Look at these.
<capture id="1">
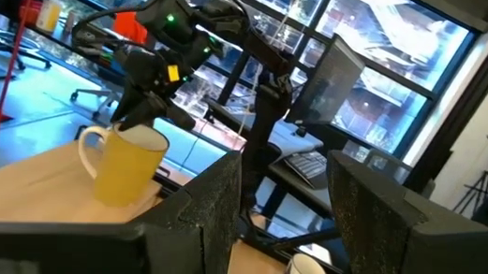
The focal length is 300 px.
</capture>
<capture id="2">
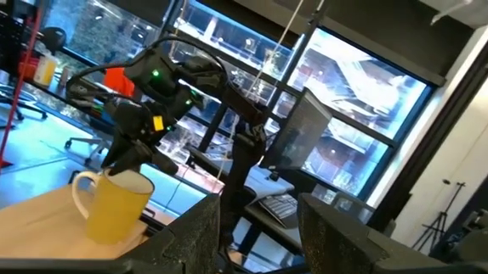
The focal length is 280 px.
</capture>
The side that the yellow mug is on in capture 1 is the left.
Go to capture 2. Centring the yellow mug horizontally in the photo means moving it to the right.
